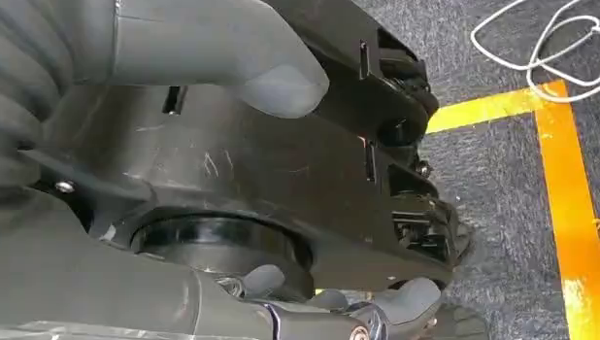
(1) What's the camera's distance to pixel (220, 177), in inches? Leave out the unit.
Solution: 9.1
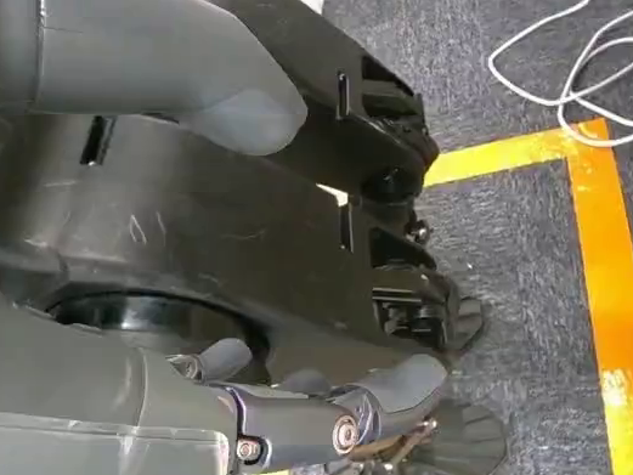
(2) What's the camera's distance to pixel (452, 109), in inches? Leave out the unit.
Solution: 35.8
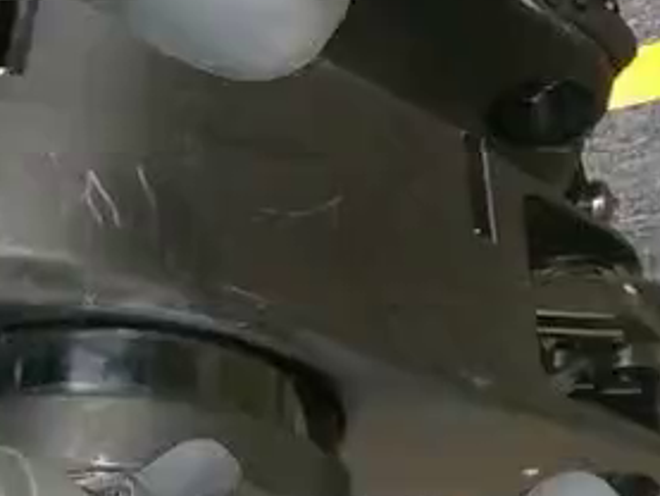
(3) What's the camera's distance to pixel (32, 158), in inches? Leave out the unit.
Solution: 8.9
